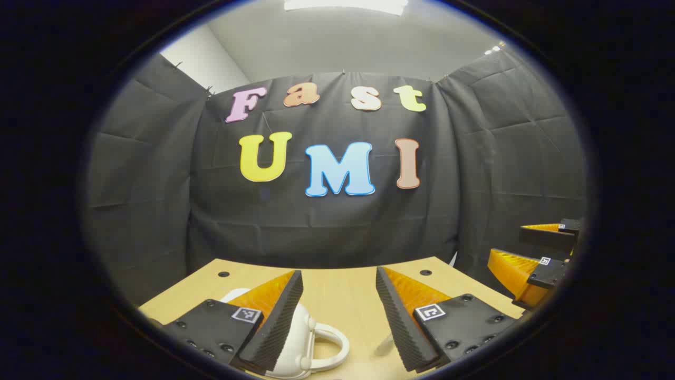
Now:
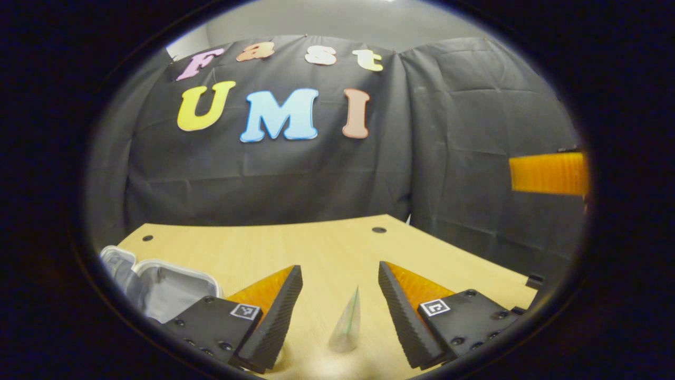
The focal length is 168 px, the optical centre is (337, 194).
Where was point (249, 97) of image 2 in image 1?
[307, 150]
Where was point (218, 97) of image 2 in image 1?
[278, 150]
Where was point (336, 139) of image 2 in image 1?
[391, 191]
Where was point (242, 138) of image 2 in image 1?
[308, 193]
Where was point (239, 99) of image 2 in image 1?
[298, 152]
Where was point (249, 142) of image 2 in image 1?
[314, 197]
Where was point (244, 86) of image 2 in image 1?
[301, 138]
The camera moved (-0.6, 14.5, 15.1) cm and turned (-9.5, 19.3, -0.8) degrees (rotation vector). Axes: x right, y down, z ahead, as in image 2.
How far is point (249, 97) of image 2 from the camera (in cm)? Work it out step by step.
Same point in image 1: (307, 150)
Lens distortion: too large to triangulate
Depth by eye: about 64.9 cm
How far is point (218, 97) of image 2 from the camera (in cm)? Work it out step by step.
Same point in image 1: (278, 150)
Lens distortion: too large to triangulate
Depth by eye: about 58.9 cm
